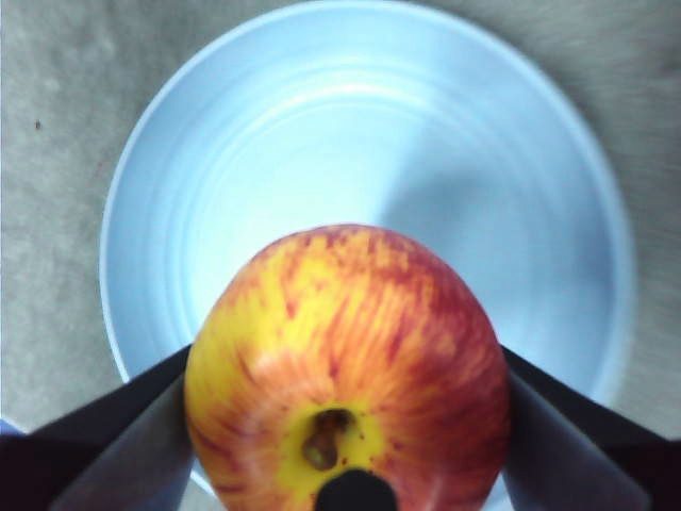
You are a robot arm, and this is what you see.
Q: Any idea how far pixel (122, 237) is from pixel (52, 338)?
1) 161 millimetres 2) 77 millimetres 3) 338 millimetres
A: 2
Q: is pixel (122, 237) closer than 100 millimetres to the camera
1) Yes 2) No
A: 2
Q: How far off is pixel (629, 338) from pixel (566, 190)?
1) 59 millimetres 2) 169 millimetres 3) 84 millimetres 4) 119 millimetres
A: 1
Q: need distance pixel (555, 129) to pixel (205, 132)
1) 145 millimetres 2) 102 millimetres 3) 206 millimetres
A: 1
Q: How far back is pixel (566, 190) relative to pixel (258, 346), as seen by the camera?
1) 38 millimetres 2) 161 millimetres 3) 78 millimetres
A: 3
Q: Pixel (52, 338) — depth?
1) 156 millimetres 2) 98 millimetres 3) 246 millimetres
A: 3
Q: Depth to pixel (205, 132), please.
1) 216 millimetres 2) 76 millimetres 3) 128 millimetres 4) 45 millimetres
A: 1
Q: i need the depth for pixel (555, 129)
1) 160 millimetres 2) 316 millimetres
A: 1
